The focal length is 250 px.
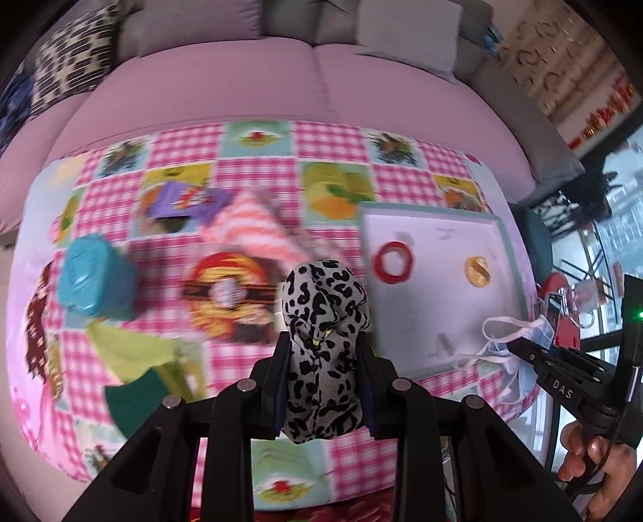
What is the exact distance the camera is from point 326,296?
0.358ft

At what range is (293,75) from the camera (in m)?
0.45

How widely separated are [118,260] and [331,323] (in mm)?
235

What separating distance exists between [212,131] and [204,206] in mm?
175

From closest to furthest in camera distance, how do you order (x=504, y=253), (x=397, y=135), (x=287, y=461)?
(x=287, y=461), (x=504, y=253), (x=397, y=135)

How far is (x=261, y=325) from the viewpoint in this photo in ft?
0.71

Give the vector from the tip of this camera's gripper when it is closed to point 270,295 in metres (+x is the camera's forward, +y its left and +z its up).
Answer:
(0.093, 0.046, 0.017)

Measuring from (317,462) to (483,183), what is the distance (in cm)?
60.1

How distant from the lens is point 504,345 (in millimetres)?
191

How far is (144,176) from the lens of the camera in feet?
0.95

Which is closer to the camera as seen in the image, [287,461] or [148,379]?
[148,379]

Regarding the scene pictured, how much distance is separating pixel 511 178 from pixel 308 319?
2.859ft

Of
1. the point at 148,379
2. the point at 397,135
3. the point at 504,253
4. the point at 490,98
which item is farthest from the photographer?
the point at 490,98

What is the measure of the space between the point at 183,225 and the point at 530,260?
1125 millimetres

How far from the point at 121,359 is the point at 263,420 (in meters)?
0.28

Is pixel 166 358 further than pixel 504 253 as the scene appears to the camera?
No

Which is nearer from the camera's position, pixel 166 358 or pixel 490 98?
pixel 166 358

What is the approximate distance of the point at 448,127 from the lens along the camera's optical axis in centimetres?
50.0

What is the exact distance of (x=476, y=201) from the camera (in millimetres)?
404

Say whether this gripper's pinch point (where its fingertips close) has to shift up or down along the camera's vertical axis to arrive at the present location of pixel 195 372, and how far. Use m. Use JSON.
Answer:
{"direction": "down", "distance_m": 0.074}

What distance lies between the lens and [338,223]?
0.33 metres

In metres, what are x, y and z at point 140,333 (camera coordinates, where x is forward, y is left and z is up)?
(0.235, 0.217, -0.069)

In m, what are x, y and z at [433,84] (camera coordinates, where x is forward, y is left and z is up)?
(0.564, -0.371, 0.629)

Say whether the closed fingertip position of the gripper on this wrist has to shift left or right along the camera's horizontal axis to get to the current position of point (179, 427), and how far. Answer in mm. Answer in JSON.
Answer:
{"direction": "left", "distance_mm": 39}

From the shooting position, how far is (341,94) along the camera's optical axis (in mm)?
482

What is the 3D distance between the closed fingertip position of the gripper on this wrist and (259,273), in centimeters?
12.0

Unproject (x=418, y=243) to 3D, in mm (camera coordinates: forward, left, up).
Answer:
(343, -144, 49)
